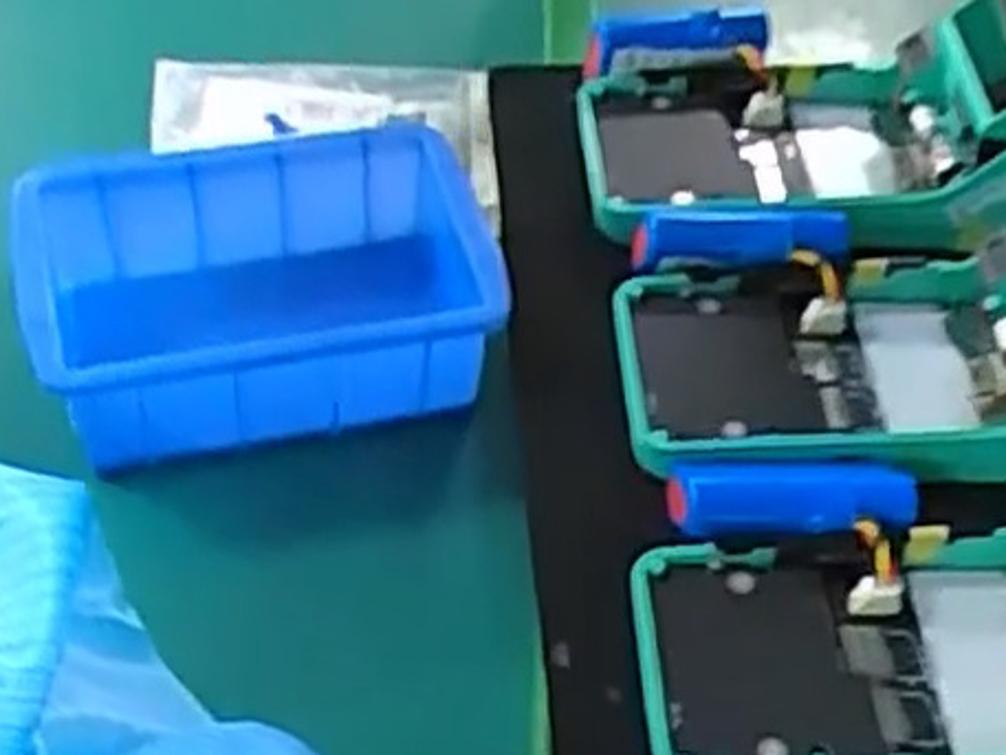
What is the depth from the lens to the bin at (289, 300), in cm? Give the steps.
Edges: (20, 329), (495, 237)
Physical size across the view ≈ 15.7 cm
Apparent size = √((495 - 20)² + (329 - 237)²) = 484 px
Focal length ≈ 1480 px
Depth = focal length · physical size / apparent size = 1480 · 15.7 / 484 = 48.0 cm
